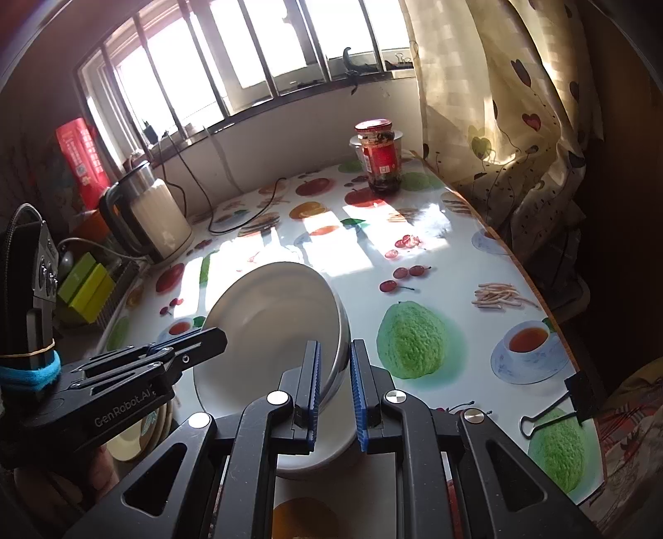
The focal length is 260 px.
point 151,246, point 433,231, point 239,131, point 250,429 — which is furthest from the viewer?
point 239,131

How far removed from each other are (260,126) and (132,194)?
362mm

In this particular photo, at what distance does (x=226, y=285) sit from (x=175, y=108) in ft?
1.850

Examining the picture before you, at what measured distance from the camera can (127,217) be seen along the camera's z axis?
0.408 meters

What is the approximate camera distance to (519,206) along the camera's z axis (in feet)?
1.407

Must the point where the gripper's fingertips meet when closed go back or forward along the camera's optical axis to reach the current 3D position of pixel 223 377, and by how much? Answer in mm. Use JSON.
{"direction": "forward", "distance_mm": 26}

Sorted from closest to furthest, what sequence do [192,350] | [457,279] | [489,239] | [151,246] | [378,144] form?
[192,350] < [457,279] < [489,239] < [378,144] < [151,246]

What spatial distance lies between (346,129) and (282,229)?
0.348m

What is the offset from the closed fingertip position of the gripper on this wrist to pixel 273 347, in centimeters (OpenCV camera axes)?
(-4.1, 0.8, 3.8)

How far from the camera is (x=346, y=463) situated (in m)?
0.179

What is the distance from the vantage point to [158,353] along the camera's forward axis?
0.118 meters

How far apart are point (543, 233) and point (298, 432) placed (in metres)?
0.609

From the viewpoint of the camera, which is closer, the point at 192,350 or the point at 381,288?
the point at 192,350

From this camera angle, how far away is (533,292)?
0.230 m

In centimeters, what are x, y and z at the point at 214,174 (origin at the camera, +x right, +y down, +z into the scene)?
(-33.7, -30.7, 63.0)

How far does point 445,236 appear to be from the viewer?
0.333 meters

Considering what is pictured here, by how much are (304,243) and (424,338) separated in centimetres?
24.9

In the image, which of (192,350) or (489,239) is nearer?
(192,350)

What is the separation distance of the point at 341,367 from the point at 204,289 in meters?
0.367

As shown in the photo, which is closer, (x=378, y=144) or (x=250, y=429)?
(x=250, y=429)

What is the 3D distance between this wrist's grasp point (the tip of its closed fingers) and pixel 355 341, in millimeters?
16

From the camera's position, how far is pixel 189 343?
142mm

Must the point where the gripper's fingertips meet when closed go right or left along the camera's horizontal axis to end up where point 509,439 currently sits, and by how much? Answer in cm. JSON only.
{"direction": "right", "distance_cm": 5.1}

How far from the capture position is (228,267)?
0.425 m

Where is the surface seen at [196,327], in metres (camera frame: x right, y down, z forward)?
(-0.205, 0.069, 0.344)

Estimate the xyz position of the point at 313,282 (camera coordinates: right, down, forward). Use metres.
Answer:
(-0.011, 0.000, 0.158)

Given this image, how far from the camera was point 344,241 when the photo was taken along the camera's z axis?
1.267ft
